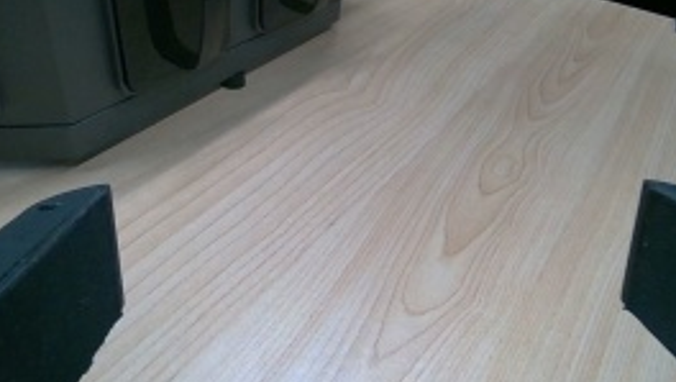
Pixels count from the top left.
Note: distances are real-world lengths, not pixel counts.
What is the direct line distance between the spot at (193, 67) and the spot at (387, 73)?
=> approximately 16.4 centimetres
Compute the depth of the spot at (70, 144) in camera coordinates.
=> approximately 27.2 centimetres
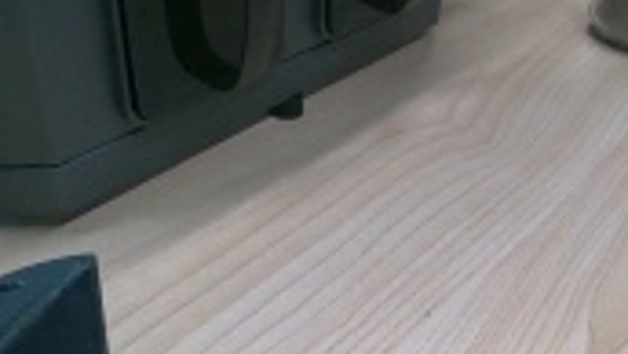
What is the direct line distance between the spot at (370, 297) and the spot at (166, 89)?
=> approximately 11.3 centimetres
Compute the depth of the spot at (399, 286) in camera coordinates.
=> approximately 27.2 centimetres
